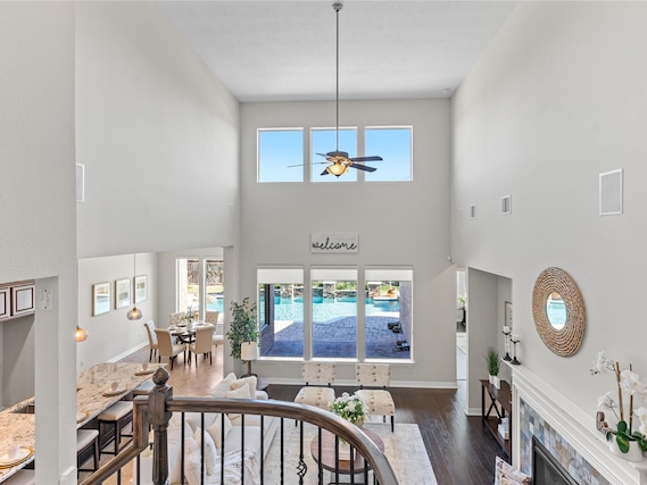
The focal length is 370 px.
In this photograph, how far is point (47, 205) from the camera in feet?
7.62

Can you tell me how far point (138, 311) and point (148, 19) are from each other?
6.51 meters

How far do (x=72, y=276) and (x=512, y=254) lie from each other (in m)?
4.39

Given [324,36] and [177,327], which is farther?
[177,327]

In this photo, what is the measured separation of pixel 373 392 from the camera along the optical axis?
20.1 ft

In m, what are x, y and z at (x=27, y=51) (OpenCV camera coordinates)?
(-1.71, -1.11, 2.17)

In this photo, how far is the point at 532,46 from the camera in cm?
396

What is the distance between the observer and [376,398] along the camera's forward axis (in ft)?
19.4

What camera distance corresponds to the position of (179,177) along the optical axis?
516 centimetres

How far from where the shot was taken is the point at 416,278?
759 cm

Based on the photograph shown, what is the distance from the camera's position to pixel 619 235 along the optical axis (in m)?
2.58

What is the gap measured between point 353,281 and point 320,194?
6.45 feet

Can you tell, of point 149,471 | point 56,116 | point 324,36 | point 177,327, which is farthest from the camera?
point 177,327

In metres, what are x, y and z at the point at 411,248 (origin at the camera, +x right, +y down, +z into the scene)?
(1.83, 0.12, 7.60)

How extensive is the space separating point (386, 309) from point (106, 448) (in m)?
5.30

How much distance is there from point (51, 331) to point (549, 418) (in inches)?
162

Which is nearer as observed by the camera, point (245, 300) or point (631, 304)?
point (631, 304)

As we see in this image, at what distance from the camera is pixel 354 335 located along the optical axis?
785 cm

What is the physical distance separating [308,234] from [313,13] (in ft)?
13.7

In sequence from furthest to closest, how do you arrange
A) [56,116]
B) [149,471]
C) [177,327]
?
[177,327] > [149,471] > [56,116]

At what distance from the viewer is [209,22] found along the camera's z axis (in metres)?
4.87

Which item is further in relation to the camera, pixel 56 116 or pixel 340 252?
pixel 340 252

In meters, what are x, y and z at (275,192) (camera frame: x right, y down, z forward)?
(-1.01, -1.06, 7.82)
